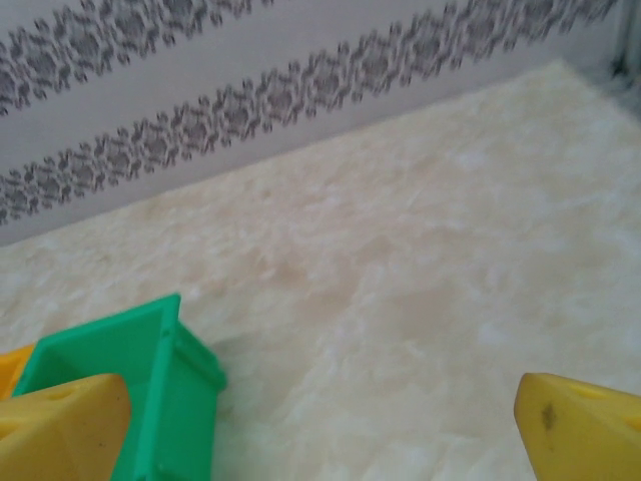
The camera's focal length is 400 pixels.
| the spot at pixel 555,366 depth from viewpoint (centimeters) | 23.6 |
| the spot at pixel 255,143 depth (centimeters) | 52.0 |
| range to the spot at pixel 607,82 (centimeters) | 43.6 |
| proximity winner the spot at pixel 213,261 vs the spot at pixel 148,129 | spot at pixel 213,261 |
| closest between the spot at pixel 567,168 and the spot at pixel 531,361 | spot at pixel 531,361 |
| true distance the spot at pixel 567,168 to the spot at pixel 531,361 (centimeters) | 19.1 |
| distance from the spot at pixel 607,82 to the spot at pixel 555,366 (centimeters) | 37.0 |
